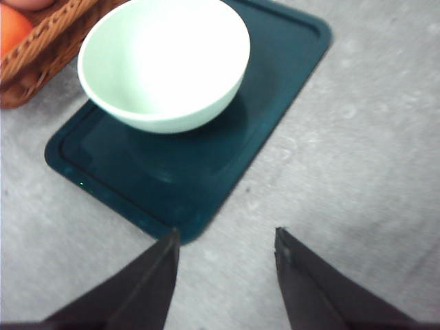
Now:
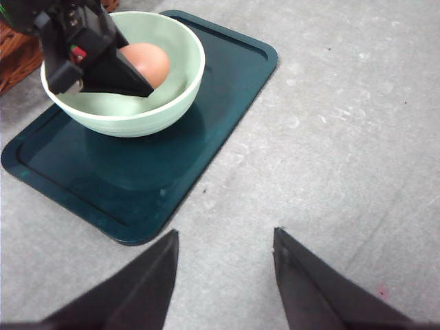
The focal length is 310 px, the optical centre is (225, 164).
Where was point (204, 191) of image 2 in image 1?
[247, 190]
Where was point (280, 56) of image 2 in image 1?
[334, 32]
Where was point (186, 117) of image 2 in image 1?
[228, 107]
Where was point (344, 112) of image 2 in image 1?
[409, 98]
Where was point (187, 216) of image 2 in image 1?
[229, 217]
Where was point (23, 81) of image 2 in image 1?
[62, 71]
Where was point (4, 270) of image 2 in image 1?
[52, 268]
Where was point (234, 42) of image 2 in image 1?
[280, 17]
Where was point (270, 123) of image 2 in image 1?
[321, 112]
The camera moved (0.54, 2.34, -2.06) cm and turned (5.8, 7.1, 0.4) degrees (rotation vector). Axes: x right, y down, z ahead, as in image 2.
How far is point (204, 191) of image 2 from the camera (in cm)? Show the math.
In image 1: (247, 190)
Lens distortion: small
Corrected for the turn = (247, 190) rotated by (-5.8, -7.1, -0.4) degrees = (209, 222)
Parallax in y = 222 - 191 = 31 px
Pixels from centre = 222 - 164 = 58 px
Depth = (focal length × move down - pixels from centre × move ahead) / parallax = (310 × 2.34 - 58 × (-2.06)) / 31 = (725.4 - (-119.48)) / 31 = 844.88 / 31 = 27.3 cm
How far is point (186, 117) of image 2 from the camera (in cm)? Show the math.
In image 1: (228, 107)
Lens distortion: small
Corrected for the turn = (228, 107) rotated by (-5.8, -7.1, -0.4) degrees = (189, 139)
Parallax in y = 139 - 117 = 22 px
Pixels from centre = 139 - 164 = -25 px
Depth = (focal length × move down - pixels from centre × move ahead) / parallax = (310 × 2.34 - (-25) × (-2.06)) / 22 = (725.4 - 51.5) / 22 = 673.9 / 22 = 30.6 cm
